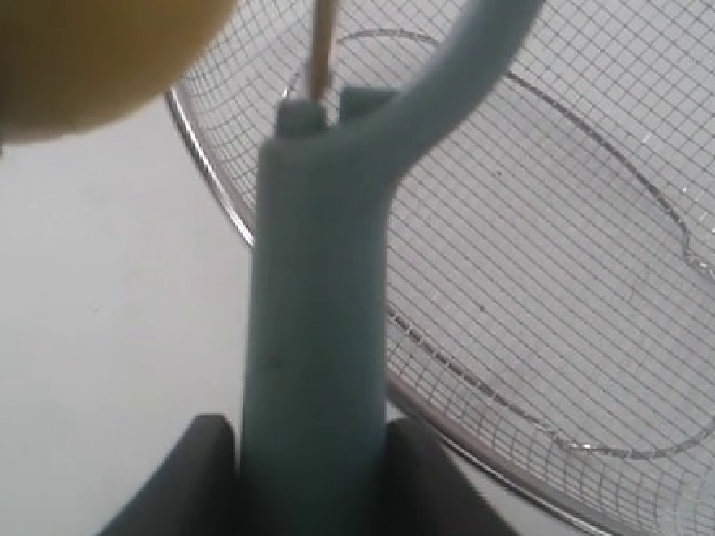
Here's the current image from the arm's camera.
1. How far away from the viewer does point [120, 251] sit?
Roughly 28.3 cm
2. How far away from the viewer does point [192, 342] sit?
Roughly 27.8 cm
3. How far away from the viewer does point [616, 224] sit?
Roughly 34.1 cm
4. How far away from the viewer does point [411, 472] sit?
Roughly 9.9 cm
5. How far away from the viewer does point [485, 219] sit?
Roughly 32.7 cm
